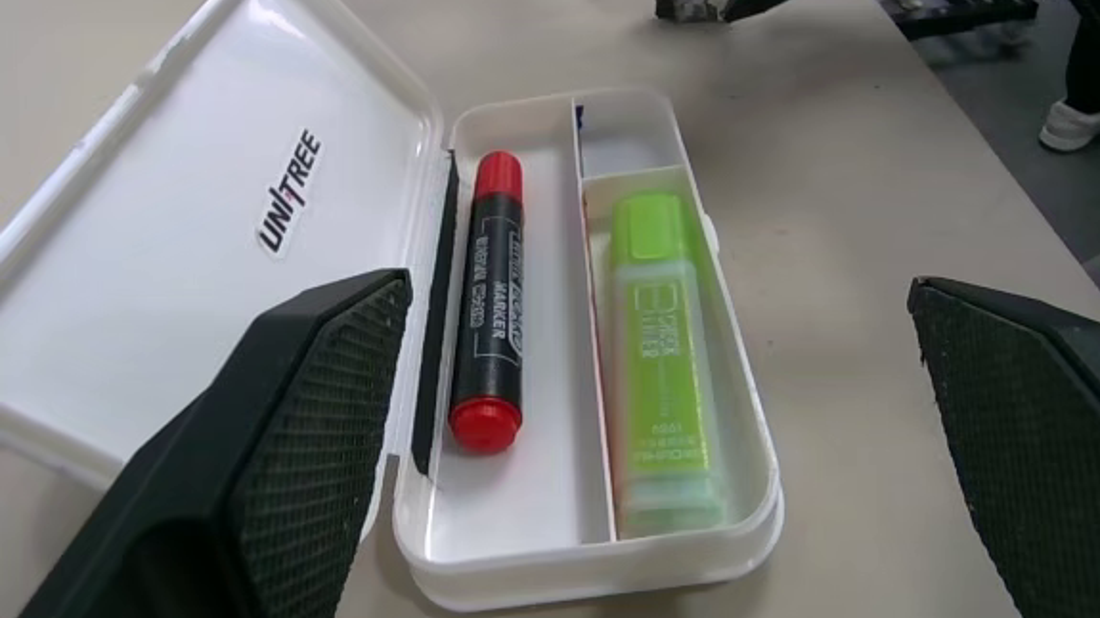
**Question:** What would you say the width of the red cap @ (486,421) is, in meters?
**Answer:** 0.017 m

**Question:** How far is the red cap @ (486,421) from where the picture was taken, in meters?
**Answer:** 0.188 m

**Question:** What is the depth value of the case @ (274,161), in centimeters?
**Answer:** 20.9 cm

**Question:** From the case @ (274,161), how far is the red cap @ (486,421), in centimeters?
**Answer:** 9.4 cm

